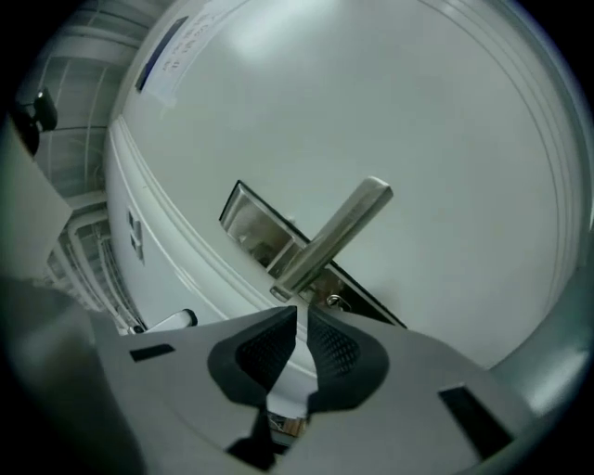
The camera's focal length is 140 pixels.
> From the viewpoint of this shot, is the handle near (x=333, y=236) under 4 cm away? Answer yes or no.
no
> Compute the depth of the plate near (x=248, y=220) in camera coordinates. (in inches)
about 6.6 in
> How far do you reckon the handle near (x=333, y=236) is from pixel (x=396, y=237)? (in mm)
about 96 mm
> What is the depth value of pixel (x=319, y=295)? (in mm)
about 173 mm
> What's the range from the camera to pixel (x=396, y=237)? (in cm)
about 13.6 cm
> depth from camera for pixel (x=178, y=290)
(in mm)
about 316 mm
